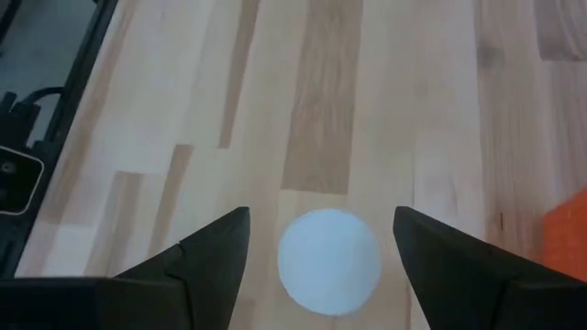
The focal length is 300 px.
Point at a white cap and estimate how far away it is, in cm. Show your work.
Position in the image: (327, 261)
Opposite edges: (278, 262), (381, 262)
Span in the image = 381 - 278 = 103 px
True span ~ 4.4 cm
Distance from the camera = focal length * true span / span in the image = 300 * 4.4 / 103 = 12.8 cm
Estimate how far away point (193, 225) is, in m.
0.211
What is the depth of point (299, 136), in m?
0.221
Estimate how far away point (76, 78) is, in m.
0.265
